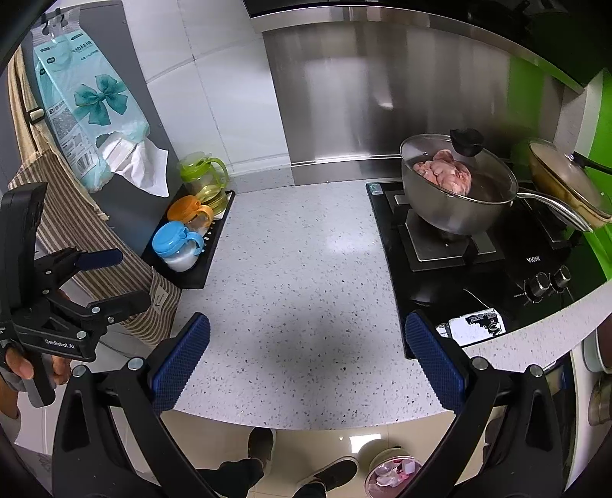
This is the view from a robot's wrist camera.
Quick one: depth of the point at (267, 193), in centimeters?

59.8 centimeters

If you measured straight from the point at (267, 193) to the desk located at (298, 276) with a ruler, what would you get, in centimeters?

27.7 centimeters

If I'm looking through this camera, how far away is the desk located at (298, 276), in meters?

0.420 meters

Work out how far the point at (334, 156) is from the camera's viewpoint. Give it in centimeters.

54.3 centimeters

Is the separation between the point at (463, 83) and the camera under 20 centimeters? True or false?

False

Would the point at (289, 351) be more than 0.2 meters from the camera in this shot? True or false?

True

